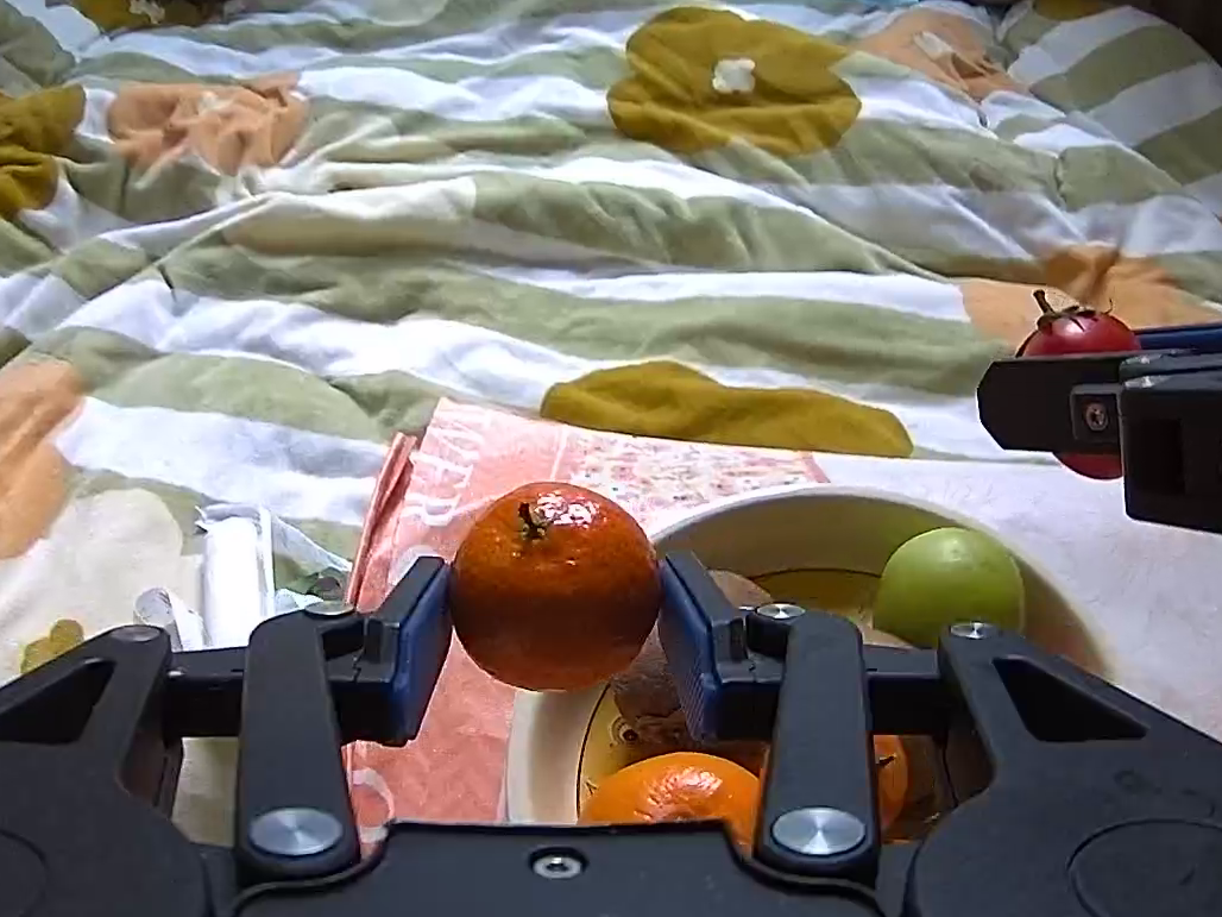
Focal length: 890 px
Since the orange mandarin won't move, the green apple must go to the left in the image to meet it.
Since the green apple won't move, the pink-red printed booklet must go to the right in the image to meet it.
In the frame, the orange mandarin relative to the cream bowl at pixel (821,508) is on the left.
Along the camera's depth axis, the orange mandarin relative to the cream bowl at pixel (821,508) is closer.
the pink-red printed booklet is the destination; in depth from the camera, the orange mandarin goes farther
